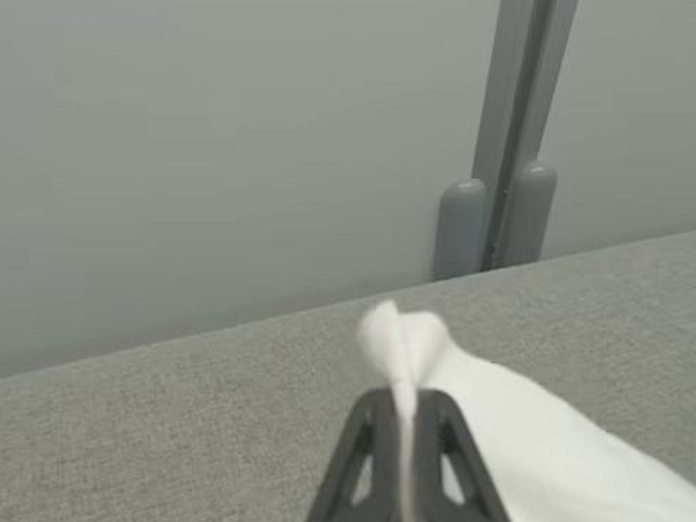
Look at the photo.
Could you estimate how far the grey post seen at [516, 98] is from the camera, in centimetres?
Somewhere near 56.3 cm.
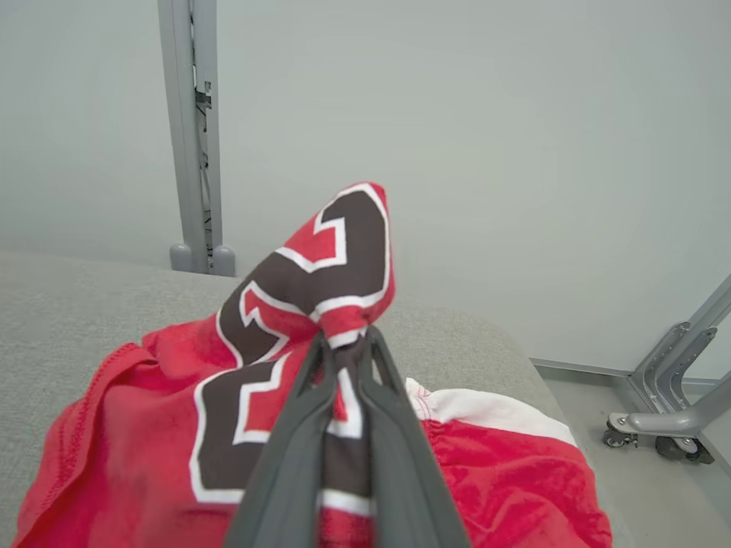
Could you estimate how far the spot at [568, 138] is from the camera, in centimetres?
Somewhere near 59.0 cm.
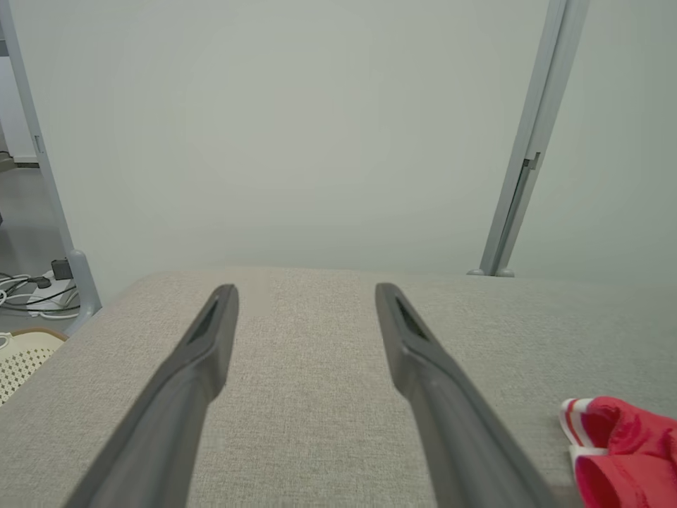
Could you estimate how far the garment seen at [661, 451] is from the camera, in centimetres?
Somewhere near 20.4 cm.
